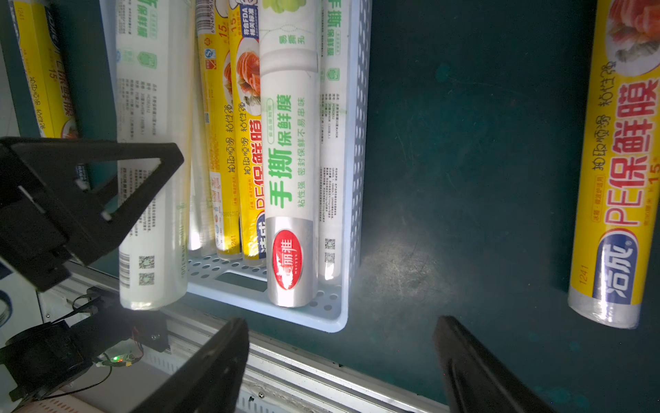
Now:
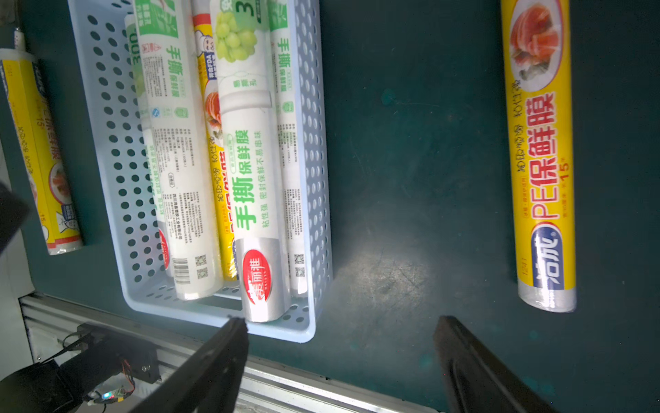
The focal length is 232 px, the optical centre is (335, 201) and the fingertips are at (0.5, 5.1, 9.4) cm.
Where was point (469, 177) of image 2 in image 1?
[526, 171]
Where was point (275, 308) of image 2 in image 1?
[303, 293]
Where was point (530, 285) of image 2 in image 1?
[587, 296]
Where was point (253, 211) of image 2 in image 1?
[290, 188]
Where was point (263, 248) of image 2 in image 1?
[296, 229]
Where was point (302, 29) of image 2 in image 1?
out of view
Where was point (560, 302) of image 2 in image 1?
[622, 317]
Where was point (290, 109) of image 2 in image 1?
[335, 77]
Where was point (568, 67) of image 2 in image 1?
out of view
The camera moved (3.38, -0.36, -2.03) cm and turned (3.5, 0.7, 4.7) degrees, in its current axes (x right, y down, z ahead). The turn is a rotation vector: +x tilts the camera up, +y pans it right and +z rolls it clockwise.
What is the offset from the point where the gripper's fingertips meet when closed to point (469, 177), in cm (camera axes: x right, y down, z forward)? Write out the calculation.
Same point in image 1: (526, 171)
Lens distortion: small
With the camera's turn undone = (526, 171) rotated by (-3.5, -0.7, -4.7) degrees = (517, 170)
Shift in x = 517 - 469 = 48 px
Pixels from centre = 517 - 335 = 182 px
Depth = (focal length · move right - pixels from centre · move ahead) / shift = (232 · 3.38 - 182 · (-2.03)) / 48 = (784.16 - (-369.46)) / 48 = 1153.62 / 48 = 24.0 cm
Right of the camera = (x - centre x) · depth / focal length = (469 - 335) · 24.0 / 232 = 13.9 cm
Down from the camera = (y - centre y) · depth / focal length = (177 - 201) · 24.0 / 232 = -2.5 cm
Offset = (right, down, depth) - fingertips = (13.9, -2.5, 24.0) - (0.5, 5.1, 9.4) = (13.4, -7.6, 14.6) cm
Would closing now pinch that exact spot? no
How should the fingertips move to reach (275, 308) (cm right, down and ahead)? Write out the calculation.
Same point in image 1: (303, 293)
Lens distortion: small
With the camera's turn undone = (303, 293) rotated by (-3.5, -0.7, -4.7) degrees = (308, 313)
Shift in x = 308 - 275 = 33 px
Pixels from centre = 308 - 335 = -27 px
Depth = (focal length · move right - pixels from centre · move ahead) / shift = (232 · 3.38 - (-27) · (-2.03)) / 33 = (784.16 - 54.81) / 33 = 729.35 / 33 = 22.1 cm
Right of the camera ≈ -5.8 cm
Down from the camera ≈ 9.5 cm
Offset = (right, down, depth) - fingertips = (-5.8, 9.5, 22.1) - (0.5, 5.1, 9.4) = (-6.3, 4.4, 12.7) cm
Would closing now pinch that exact spot? no
